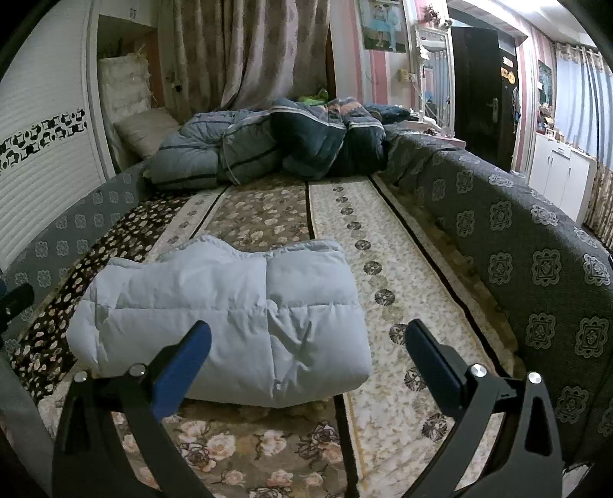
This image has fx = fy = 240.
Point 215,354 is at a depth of 26 centimetres.
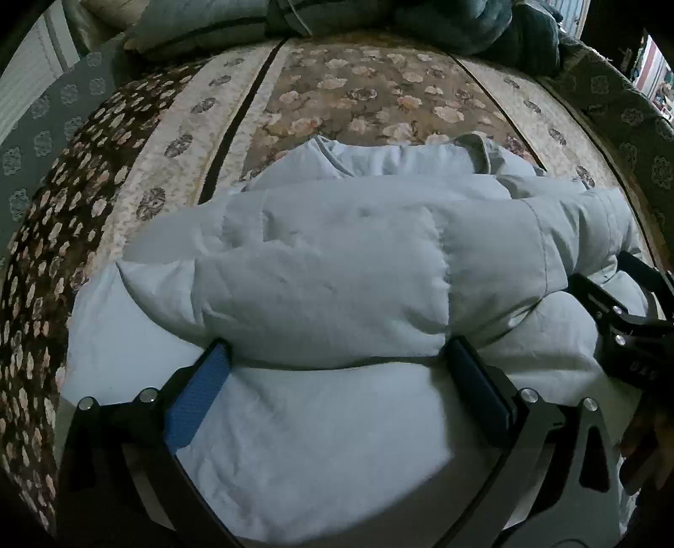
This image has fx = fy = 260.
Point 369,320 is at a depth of 10 centimetres.
